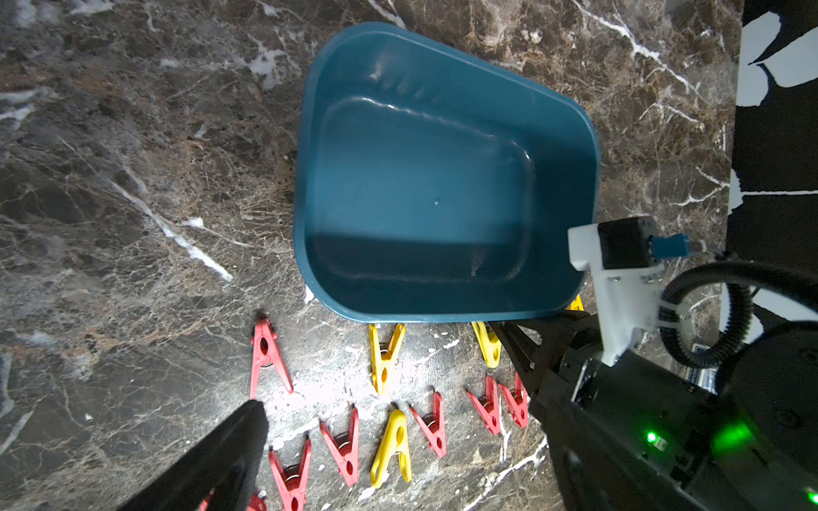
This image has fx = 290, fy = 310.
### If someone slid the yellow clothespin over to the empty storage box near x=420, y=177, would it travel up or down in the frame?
up

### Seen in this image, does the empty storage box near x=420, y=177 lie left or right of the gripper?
right

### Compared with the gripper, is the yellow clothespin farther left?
no

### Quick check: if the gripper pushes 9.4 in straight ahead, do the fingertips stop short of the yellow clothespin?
no

